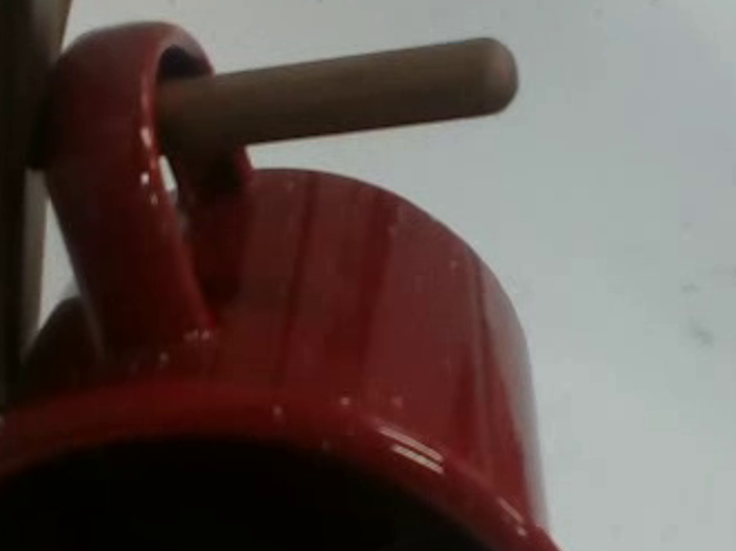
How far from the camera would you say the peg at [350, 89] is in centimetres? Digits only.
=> 15.8
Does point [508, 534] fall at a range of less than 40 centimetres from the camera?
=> yep
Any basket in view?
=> nope
